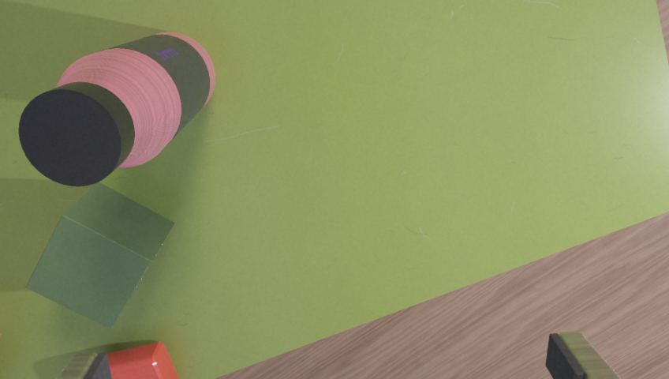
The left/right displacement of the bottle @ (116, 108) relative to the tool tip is 64mm to the left.
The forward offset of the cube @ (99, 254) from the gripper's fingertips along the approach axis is 130mm.
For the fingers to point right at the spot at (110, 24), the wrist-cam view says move up.
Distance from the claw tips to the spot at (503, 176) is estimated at 201mm.
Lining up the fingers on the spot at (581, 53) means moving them 132mm to the right and 48mm up.
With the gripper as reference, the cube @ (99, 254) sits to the left.
